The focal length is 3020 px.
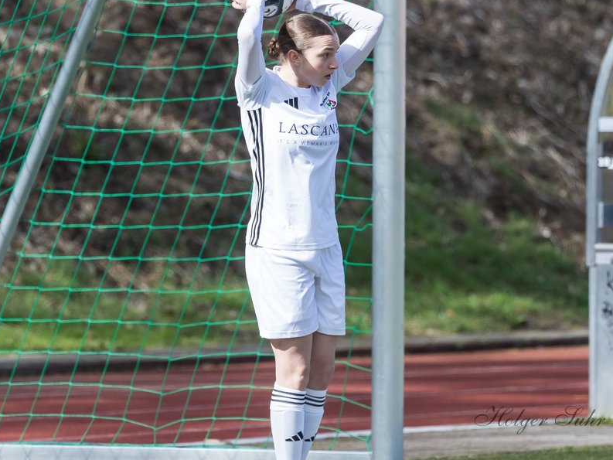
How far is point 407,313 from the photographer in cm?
4006

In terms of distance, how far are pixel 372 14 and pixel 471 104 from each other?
39.4 m

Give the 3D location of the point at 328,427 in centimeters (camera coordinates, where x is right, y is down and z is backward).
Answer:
(15, 132, -2020)

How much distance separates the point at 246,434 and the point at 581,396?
5914 mm

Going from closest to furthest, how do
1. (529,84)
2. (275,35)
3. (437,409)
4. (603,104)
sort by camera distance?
(275,35) → (603,104) → (437,409) → (529,84)

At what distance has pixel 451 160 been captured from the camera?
161ft

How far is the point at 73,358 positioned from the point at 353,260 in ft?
32.4

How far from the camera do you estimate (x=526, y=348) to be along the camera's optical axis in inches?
1438

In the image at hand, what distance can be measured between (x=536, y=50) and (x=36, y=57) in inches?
607

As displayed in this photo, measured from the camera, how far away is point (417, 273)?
43005 millimetres

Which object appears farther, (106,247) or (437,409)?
(106,247)

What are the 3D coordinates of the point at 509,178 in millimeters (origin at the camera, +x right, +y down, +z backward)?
(3283, -827, -48931)

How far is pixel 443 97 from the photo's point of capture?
51499 mm

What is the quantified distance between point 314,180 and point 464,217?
35603 millimetres

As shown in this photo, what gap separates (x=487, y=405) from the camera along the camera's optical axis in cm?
2401

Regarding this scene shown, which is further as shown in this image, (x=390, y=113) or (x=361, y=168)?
(x=361, y=168)

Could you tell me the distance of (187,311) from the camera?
37299 millimetres

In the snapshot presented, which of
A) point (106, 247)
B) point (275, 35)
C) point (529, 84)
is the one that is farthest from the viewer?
point (529, 84)

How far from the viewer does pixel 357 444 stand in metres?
17.4

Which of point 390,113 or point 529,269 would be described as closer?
point 390,113

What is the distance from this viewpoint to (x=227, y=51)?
46.0 m

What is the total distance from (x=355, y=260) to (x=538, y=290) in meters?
3.15

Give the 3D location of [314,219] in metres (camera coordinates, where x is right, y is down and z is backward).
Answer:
(0.03, -0.04, -11.17)
